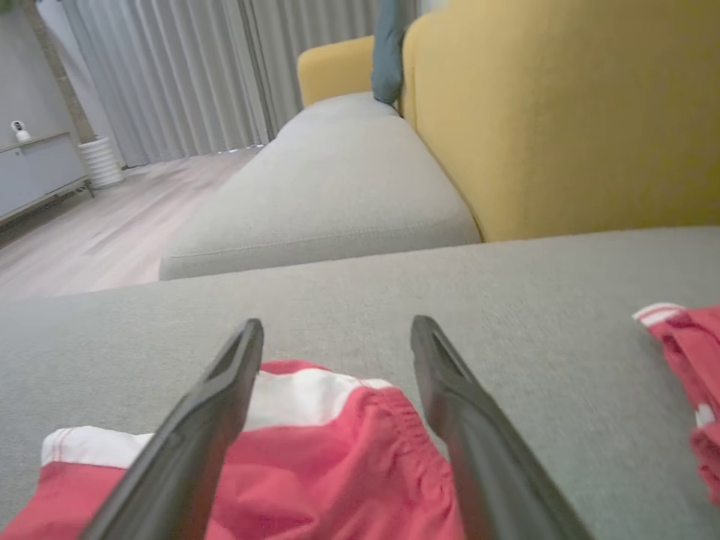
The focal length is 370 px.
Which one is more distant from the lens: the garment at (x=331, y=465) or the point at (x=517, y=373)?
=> The point at (x=517, y=373)
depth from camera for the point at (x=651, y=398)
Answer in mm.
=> Approx. 206 millimeters
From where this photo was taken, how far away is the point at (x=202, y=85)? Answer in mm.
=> Approx. 3417 millimeters
